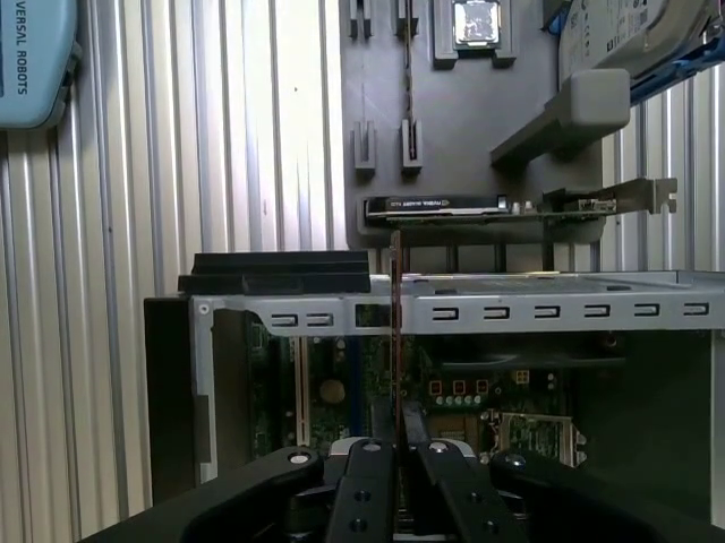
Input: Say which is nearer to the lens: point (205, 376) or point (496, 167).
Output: Point (205, 376)
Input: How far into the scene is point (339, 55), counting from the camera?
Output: 35.2 cm
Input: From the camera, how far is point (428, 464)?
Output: 10.8 cm
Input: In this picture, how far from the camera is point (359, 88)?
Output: 35.0 cm
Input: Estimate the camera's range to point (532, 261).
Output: 36.4 cm
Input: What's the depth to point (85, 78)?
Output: 35.1 cm
